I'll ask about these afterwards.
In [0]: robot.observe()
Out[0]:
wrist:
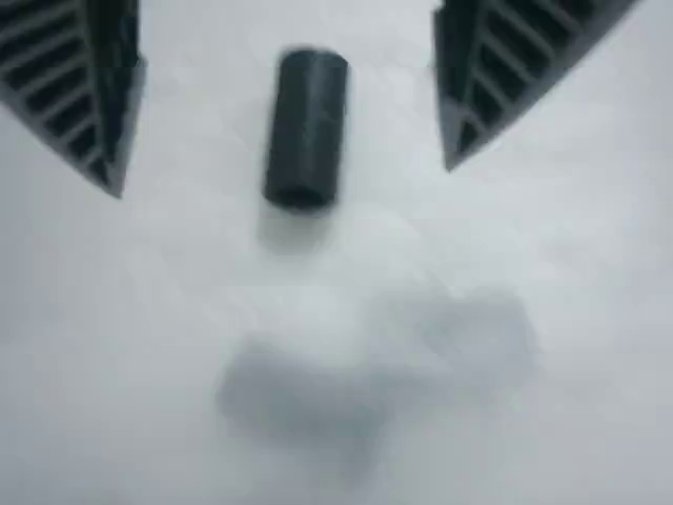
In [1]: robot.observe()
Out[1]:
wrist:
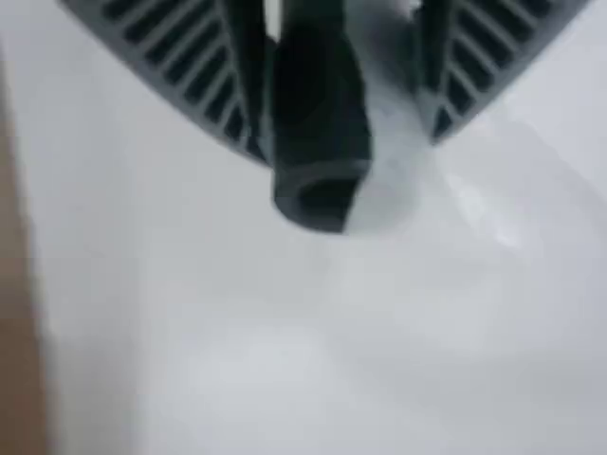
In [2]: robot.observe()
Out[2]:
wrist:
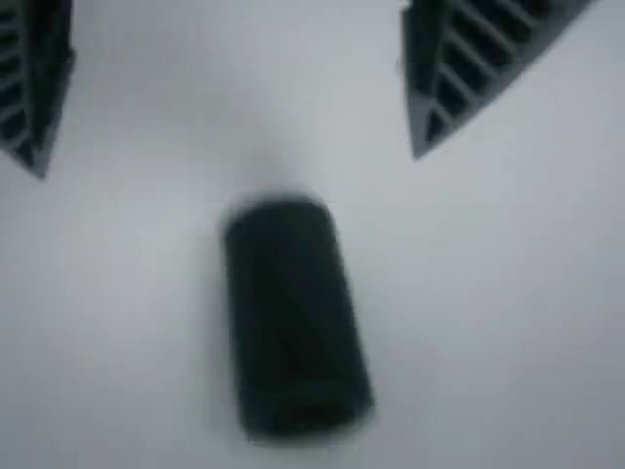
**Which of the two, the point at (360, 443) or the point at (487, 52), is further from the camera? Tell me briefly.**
That would be the point at (360, 443).

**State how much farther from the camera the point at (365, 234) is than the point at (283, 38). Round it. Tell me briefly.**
It's 0.03 meters deeper.

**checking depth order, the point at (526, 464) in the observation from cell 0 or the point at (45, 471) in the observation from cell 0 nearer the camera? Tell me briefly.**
The point at (526, 464) in the observation from cell 0 sits closer.

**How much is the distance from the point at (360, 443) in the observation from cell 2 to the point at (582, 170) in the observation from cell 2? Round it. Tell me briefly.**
About 0.17 meters.

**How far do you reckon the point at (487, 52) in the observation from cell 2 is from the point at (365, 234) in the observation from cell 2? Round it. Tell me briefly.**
Around 0.10 meters, point to point.

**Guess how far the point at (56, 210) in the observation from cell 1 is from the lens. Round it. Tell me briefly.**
0.20 meters or so.

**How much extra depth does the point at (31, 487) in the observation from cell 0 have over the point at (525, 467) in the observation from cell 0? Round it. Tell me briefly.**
Just about 0.07 meters.

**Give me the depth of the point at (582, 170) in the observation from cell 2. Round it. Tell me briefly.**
0.15 meters, roughly.

